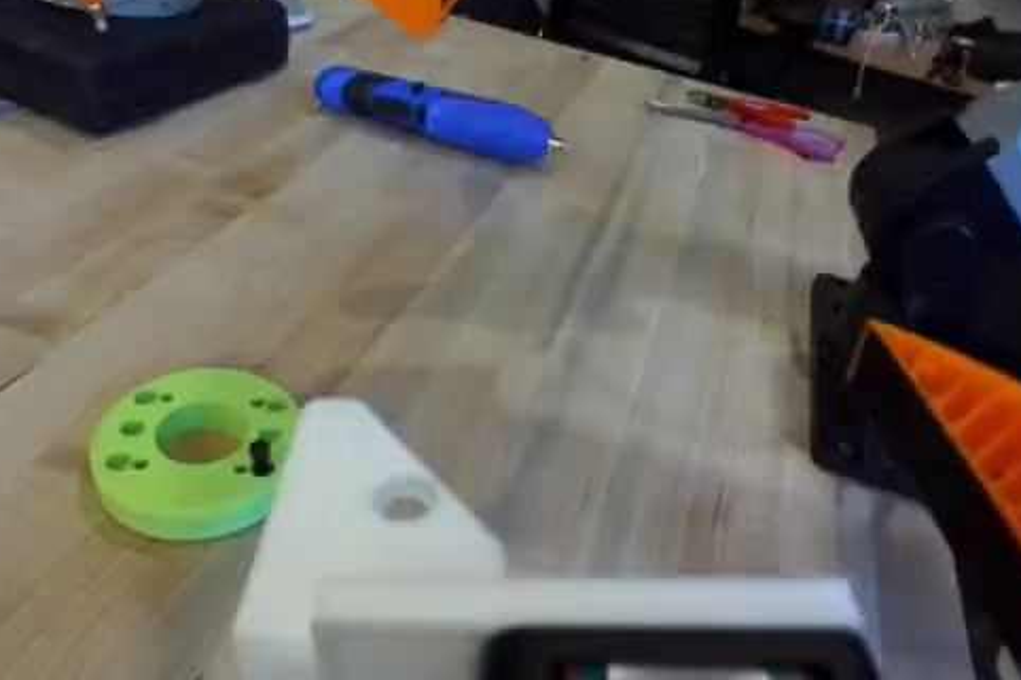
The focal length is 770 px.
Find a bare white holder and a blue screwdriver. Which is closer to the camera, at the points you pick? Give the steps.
Bare white holder: pixel (361, 532), depth: about 10.4 cm
Blue screwdriver: pixel (435, 113), depth: about 63.3 cm
Comparison: 10.4 < 63.3
Closer: bare white holder
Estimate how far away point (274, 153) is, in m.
0.599
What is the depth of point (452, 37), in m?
0.897
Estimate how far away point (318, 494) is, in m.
0.112
